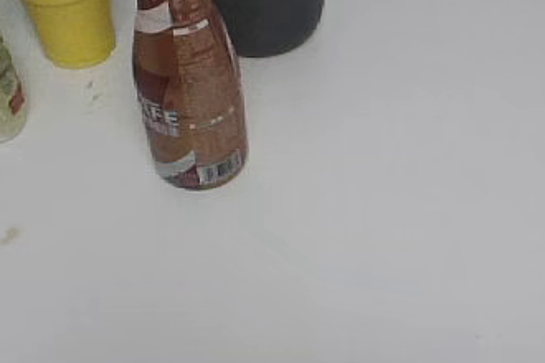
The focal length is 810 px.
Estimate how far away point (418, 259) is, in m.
0.429
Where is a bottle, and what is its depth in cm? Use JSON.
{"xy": [187, 71], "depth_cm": 39.9}
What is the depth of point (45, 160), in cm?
48.0
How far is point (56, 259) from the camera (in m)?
0.435
